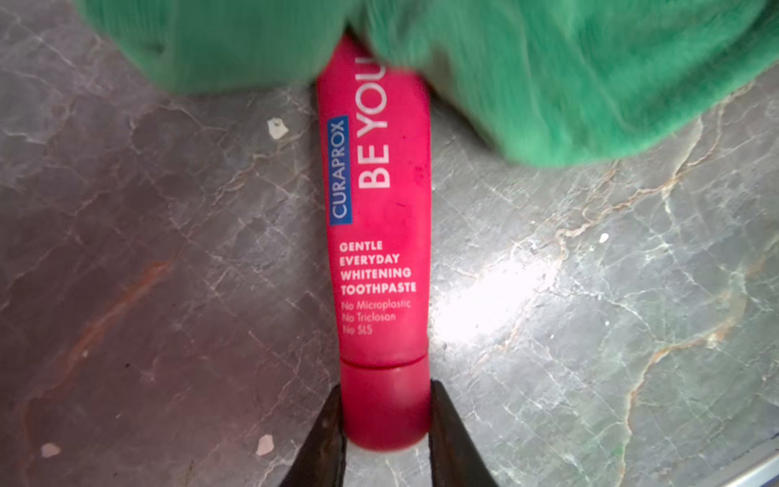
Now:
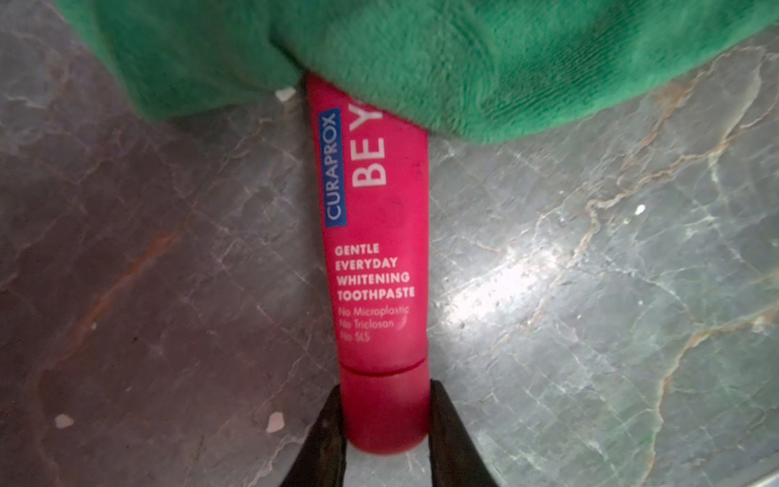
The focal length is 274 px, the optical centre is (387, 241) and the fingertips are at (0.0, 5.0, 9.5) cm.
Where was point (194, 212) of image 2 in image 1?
[188, 241]
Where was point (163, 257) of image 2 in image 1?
[157, 285]
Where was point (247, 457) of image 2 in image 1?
[237, 480]
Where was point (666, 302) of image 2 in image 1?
[630, 322]
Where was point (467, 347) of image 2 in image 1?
[450, 367]
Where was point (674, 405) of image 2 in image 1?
[641, 418]
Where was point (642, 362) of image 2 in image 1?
[610, 378]
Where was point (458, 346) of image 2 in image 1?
[441, 366]
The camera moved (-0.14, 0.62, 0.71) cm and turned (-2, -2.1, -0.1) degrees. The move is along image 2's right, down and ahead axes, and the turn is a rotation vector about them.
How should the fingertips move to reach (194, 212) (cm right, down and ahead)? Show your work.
Match in image 1: (188, 241)
Lens distortion: small
Without the rotation = (188, 241) rotated by (2, 2.1, 0.1) degrees = (203, 231)
Shift in y = 231 - 212 = 19 px
Pixels from centre = 231 - 241 = -10 px
Depth = (focal length * move down - pixels from centre * move ahead) / shift = (274 * 0.62 - (-10) * 0.71) / 19 = (169.88 - (-7.1)) / 19 = 176.98 / 19 = 9.3 cm
Right of the camera = (x - centre x) * depth / focal length = (194 - 387) * 9.3 / 274 = -6.6 cm
Down from the camera = (y - centre y) * depth / focal length = (212 - 241) * 9.3 / 274 = -1.0 cm
Offset = (right, down, depth) - fingertips = (-6.6, -1.0, 9.3) - (0.0, 5.0, 9.5) = (-6.6, -6.0, -0.2) cm
Is that point where the fingertips would close? no
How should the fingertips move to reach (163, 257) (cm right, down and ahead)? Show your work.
Match in image 1: (157, 285)
Lens distortion: small, but non-square pixels can throw off triangulation
Depth ~ 9.9 cm
Right of the camera = (x - centre x) * depth / focal length = (163 - 387) * 9.9 / 274 = -8.1 cm
Down from the camera = (y - centre y) * depth / focal length = (257 - 241) * 9.9 / 274 = 0.6 cm
Offset = (right, down, depth) - fingertips = (-8.1, 0.6, 9.9) - (0.0, 5.0, 9.5) = (-8.1, -4.4, 0.4) cm
Is that point where the fingertips would close? no
